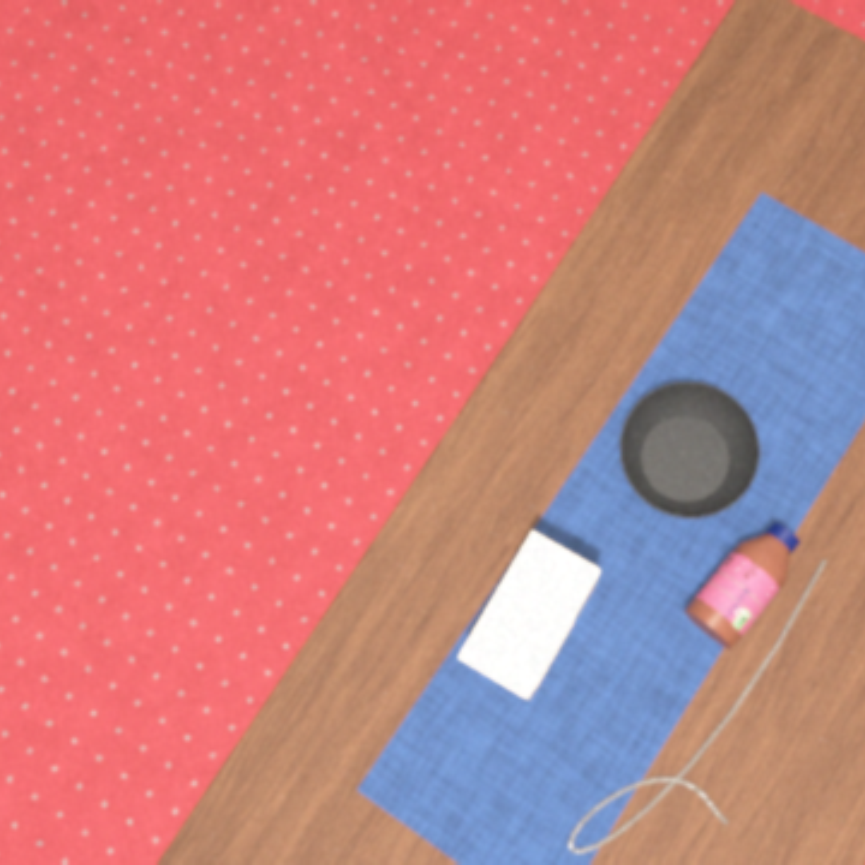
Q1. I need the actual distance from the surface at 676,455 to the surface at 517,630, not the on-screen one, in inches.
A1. 10

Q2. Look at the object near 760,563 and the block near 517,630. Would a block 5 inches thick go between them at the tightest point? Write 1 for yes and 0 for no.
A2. 0

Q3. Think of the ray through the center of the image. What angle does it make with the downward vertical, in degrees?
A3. 16

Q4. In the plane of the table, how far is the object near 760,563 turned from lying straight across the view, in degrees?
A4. 48

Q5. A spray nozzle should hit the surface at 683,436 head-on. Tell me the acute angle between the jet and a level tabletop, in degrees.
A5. 90

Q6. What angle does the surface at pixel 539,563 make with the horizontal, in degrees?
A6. 0

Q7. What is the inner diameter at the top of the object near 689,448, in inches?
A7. 5

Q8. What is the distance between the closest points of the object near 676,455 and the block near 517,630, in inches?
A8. 3

